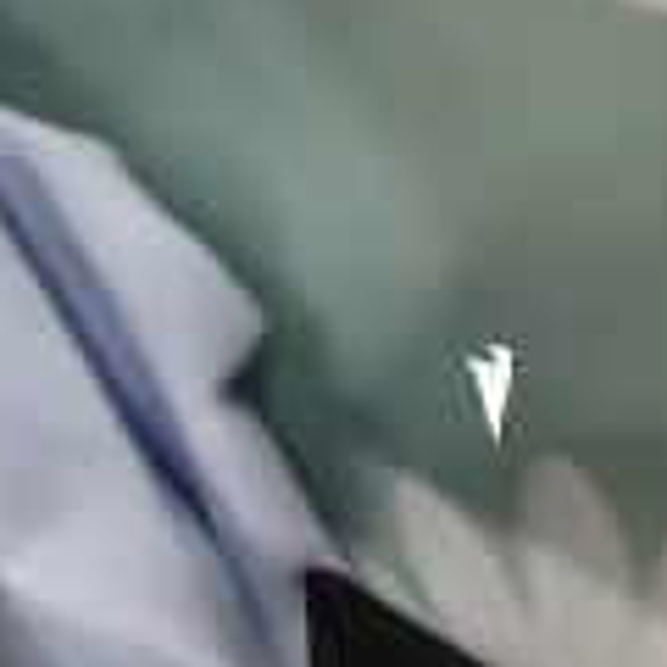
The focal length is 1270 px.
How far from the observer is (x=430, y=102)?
14.8 cm

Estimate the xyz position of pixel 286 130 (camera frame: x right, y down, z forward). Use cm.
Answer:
(-0.6, -2.6, 16.5)

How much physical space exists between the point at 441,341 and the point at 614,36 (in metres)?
0.046

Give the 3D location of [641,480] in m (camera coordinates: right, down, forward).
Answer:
(0.035, 0.017, 0.152)

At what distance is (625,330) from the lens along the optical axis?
0.475 feet

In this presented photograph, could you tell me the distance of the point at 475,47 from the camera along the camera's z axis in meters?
0.142

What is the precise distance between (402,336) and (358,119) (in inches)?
1.13

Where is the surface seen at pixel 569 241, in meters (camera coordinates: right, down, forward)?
(0.025, -0.010, 0.145)

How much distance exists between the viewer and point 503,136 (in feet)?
0.473

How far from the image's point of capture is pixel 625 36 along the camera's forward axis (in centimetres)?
13.0

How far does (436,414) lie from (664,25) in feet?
0.196

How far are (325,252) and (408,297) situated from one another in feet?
0.044

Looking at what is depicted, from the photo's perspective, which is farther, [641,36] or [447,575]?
[447,575]

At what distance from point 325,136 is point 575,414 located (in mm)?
45

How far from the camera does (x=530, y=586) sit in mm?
171

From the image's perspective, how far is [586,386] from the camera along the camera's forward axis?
0.497 ft

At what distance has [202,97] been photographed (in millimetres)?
172

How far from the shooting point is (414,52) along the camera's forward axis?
0.147 meters
